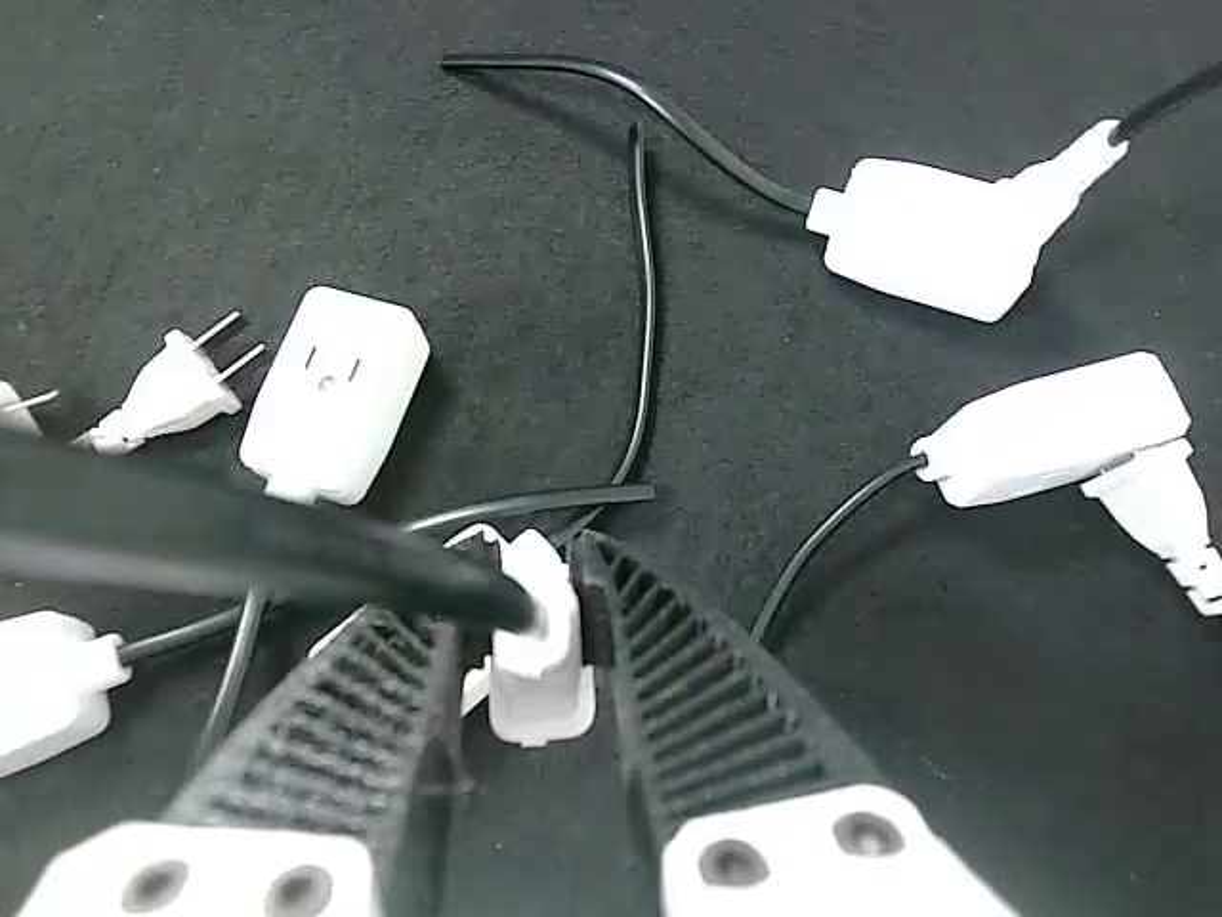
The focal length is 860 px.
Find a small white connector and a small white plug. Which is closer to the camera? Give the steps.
Small white connector: pixel (180, 390), depth ≈ 22.1 cm
Small white plug: pixel (62, 669), depth ≈ 19.4 cm
Depths: 19.4 < 22.1
Closer: small white plug
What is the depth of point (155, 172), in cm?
25.9
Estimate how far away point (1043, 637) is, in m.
0.199
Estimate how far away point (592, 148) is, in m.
0.255
